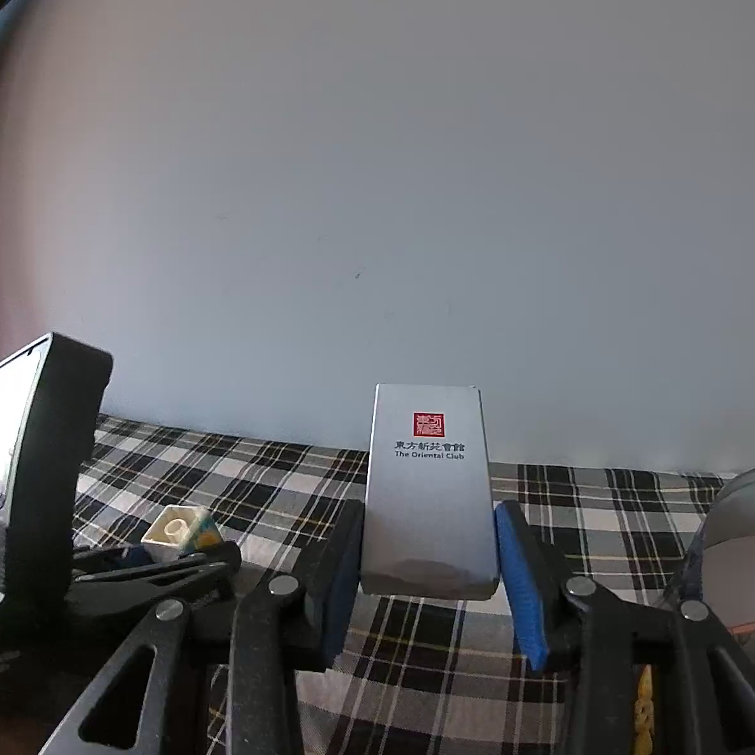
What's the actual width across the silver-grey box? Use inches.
1.5
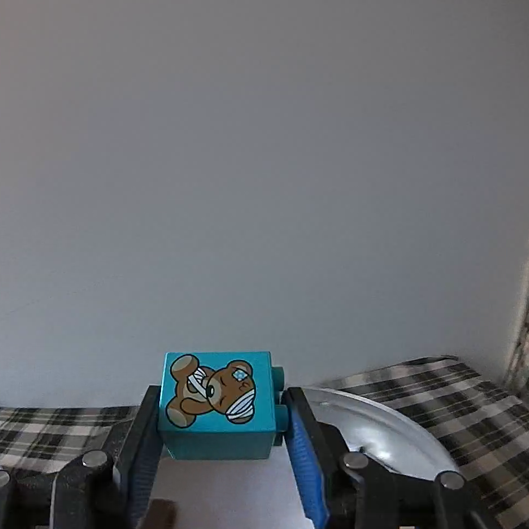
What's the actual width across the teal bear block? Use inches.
1.5
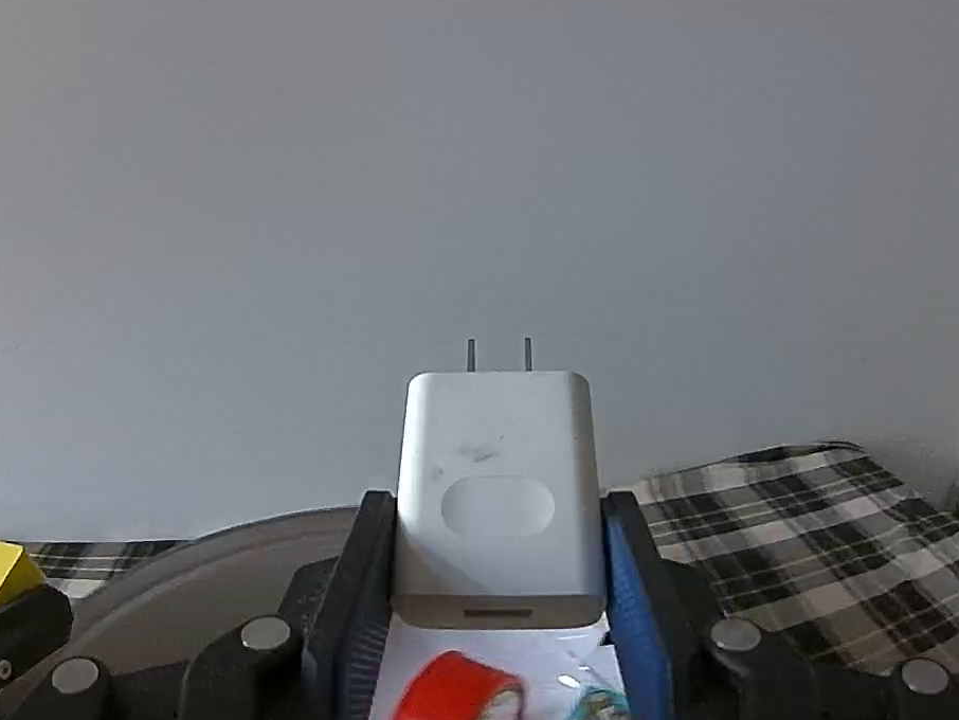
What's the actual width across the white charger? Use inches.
1.4
